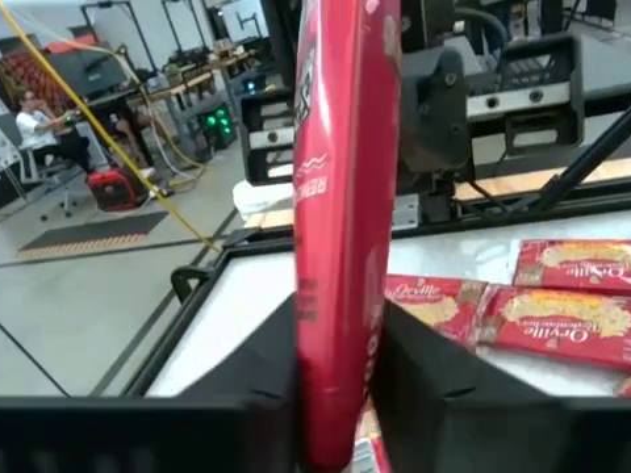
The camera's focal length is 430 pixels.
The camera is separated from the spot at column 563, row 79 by 21 cm.
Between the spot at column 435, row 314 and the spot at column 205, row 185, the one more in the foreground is the spot at column 435, row 314.
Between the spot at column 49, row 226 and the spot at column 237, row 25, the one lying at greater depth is the spot at column 237, row 25.
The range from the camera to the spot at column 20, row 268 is 351 cm.
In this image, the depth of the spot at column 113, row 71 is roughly 443 cm.
